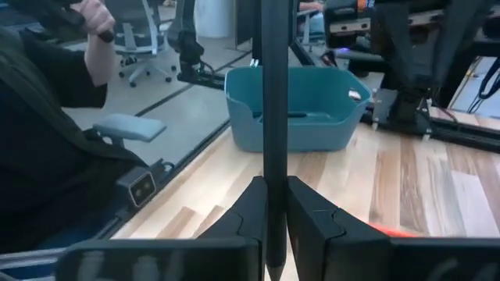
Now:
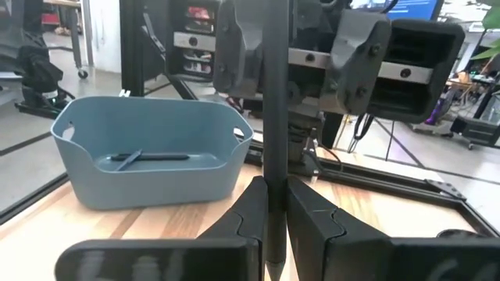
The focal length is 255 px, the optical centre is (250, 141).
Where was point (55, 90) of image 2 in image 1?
[199, 63]
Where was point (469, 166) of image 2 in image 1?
out of view
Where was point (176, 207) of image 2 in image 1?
[303, 153]
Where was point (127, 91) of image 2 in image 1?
[256, 60]
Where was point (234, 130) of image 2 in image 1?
[350, 93]
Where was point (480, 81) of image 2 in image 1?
out of view
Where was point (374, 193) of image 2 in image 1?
[497, 155]
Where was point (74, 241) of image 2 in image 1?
[240, 170]
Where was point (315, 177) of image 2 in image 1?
[427, 136]
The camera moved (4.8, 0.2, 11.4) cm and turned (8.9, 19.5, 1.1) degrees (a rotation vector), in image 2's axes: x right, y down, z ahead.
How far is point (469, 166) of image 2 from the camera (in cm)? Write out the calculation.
Match in image 1: out of view, so can't triangulate
Depth by eye ≈ 319.3 cm
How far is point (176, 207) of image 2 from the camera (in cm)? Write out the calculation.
Match in image 1: (303, 153)
Lens distortion: small
Without the rotation = (303, 153) rotated by (-8.9, -19.5, -1.1) degrees = (216, 193)
Shift in x = 216 − 176 = 40 px
Pixels from centre = 216 − 250 = -34 px
Depth = (focal length × move right − pixels from centre × move ahead) ÷ shift = (255 × 4.8 − (-34) × 11.4) ÷ 40 = (1224 − (-387.6)) ÷ 40 = 1611.6 ÷ 40 = 40.3 cm
